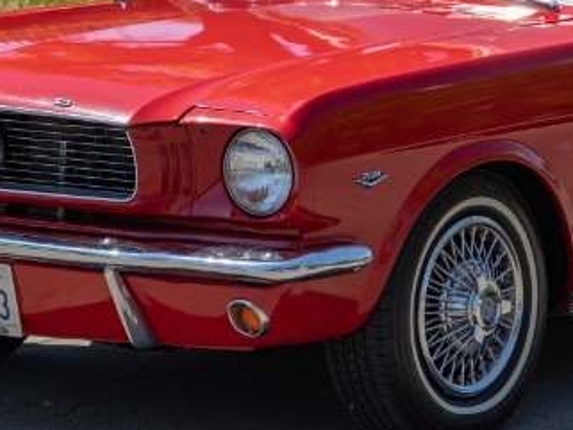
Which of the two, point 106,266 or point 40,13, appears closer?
point 106,266

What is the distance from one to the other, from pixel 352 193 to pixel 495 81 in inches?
24.4

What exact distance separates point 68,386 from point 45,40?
3.72 ft

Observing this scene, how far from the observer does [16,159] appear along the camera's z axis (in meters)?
5.59

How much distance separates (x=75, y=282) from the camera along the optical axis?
17.9ft

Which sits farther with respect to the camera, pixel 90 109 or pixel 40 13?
pixel 40 13

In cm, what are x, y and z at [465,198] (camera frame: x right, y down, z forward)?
(47, -4, 568)

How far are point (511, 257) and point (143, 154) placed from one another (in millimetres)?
1162

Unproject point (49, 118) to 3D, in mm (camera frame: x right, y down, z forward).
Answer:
(-610, -247, 5462)

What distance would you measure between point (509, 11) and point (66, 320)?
5.65 feet

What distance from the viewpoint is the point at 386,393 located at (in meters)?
5.59

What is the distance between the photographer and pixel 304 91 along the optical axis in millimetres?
5286

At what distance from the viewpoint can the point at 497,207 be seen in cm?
579

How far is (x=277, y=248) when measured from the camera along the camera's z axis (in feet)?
17.2

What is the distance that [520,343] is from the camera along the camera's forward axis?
595 cm

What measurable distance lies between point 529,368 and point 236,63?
1218 mm

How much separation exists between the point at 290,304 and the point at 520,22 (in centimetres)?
140

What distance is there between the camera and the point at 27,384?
6.62 metres

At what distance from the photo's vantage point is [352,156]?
5.32 m

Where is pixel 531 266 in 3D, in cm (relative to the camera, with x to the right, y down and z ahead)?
(68, 14, 594)
